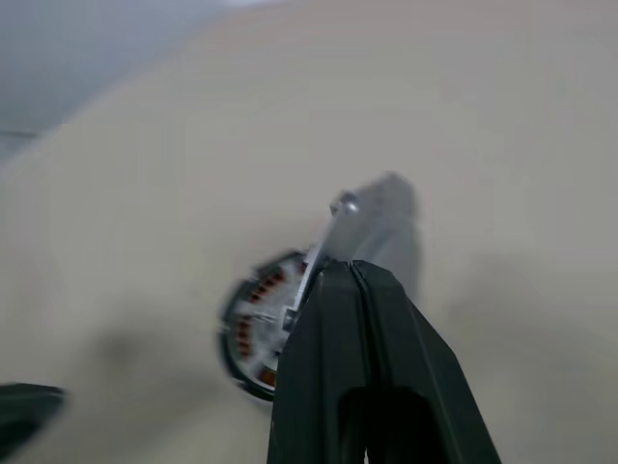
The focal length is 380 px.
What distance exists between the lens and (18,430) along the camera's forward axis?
14.7 centimetres

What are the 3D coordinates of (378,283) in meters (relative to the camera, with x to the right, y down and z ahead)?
(0.014, 0.010, 0.076)

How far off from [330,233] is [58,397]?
141 millimetres

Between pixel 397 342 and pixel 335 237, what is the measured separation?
4.0cm

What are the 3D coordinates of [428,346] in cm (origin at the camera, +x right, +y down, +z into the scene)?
(2.1, 2.0, 6.6)

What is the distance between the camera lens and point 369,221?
0.11 meters

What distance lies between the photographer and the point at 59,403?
15.5 centimetres

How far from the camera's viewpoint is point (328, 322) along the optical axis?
2.61 inches

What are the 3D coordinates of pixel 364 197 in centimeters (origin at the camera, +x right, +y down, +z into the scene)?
(1.6, -1.0, 10.7)

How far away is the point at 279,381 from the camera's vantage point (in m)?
0.06

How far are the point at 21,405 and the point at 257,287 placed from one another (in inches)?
4.45

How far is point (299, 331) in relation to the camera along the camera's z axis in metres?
0.07

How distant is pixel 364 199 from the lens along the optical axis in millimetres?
107

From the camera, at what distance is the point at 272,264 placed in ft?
0.70

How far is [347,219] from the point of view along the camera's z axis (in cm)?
10.2
